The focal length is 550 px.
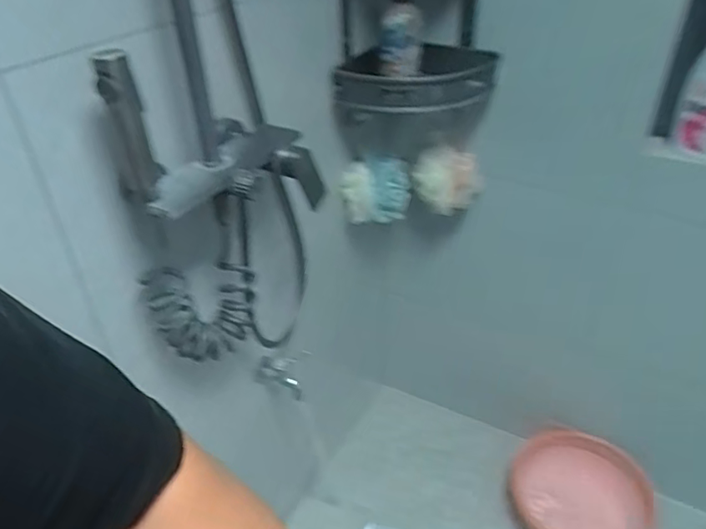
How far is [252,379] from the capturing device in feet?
3.520

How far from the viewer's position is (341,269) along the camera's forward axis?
1366 millimetres

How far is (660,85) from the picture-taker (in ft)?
3.256

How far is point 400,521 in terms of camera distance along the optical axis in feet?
4.543

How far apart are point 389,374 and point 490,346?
30.2cm

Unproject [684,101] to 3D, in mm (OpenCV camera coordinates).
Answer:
(607, -299, 1014)

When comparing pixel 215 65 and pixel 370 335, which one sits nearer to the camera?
pixel 215 65

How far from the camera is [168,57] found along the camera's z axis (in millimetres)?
673

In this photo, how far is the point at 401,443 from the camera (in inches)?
60.73

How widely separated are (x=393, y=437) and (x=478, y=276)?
547 millimetres

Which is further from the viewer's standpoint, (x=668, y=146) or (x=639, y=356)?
(x=639, y=356)

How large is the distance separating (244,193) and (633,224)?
0.892 metres

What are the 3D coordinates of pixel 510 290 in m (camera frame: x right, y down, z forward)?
(0.380, 0.064, 1.339)

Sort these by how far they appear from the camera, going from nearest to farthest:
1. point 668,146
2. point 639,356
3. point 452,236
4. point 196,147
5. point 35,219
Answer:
point 35,219
point 196,147
point 668,146
point 452,236
point 639,356

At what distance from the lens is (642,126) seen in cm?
108.4

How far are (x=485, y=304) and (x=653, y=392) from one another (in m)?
0.549

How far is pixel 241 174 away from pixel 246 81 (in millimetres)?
227

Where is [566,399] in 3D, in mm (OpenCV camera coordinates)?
(599, 379, 1557)

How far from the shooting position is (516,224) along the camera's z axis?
1211 mm

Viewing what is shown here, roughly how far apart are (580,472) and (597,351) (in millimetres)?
311

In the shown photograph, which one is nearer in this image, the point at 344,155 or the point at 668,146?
the point at 668,146

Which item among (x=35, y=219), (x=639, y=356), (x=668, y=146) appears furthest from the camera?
(x=639, y=356)

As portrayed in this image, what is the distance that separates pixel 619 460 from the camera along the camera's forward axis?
133.7cm
